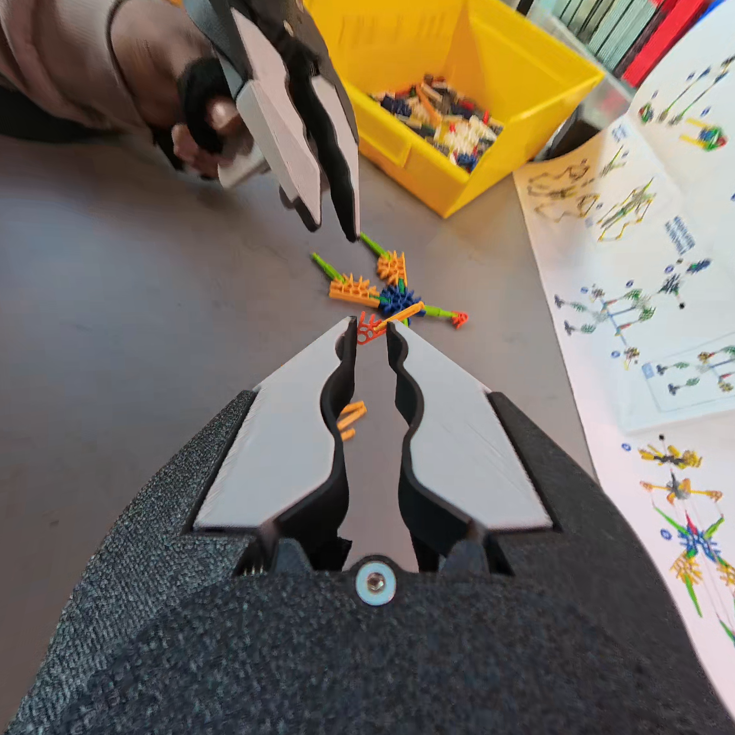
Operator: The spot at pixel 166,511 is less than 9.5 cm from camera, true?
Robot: yes
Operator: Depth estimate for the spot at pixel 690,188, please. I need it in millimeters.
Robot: About 292 mm.
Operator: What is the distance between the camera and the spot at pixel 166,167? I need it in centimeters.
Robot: I'd say 27.4 cm.
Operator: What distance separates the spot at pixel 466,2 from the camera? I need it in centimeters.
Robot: Looks like 42.9 cm.
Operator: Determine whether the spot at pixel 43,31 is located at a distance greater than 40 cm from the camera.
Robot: no
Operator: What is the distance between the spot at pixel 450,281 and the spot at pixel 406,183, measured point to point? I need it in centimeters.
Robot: Looks like 11.8 cm.
